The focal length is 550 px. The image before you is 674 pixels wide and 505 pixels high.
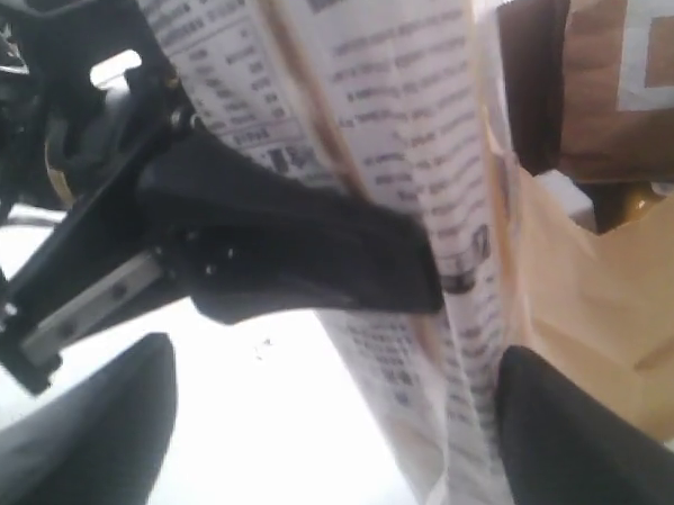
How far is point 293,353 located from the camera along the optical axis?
525 mm

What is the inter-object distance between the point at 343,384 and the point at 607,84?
30.8 centimetres

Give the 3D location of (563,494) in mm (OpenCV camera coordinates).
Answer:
(36, 39, 91)

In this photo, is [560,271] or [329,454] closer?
[560,271]

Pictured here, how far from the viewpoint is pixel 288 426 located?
1.560 ft

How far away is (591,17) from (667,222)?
166mm

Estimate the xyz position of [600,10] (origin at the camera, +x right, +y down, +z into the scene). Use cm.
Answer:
(15.4, -14.2, 32.3)

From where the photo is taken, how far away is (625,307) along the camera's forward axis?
263 mm

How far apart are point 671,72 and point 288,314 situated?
0.378 m

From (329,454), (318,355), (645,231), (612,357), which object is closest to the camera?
(645,231)

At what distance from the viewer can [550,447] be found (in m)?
0.095

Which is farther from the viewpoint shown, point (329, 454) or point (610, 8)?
point (329, 454)

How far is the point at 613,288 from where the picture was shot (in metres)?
0.252

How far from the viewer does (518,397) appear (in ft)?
0.354

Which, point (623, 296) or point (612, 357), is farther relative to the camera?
point (612, 357)

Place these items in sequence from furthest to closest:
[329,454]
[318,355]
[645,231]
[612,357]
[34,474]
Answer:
[318,355] → [329,454] → [612,357] → [645,231] → [34,474]

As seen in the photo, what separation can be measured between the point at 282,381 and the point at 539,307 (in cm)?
25.4

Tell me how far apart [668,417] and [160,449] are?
346 mm

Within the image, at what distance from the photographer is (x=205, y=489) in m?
0.459

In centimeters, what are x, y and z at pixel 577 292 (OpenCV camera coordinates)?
(11.7, 2.0, 27.2)

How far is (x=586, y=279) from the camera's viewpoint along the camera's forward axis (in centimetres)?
25.5

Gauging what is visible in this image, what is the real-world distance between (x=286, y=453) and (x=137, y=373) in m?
0.389

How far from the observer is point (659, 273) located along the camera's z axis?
0.242 m
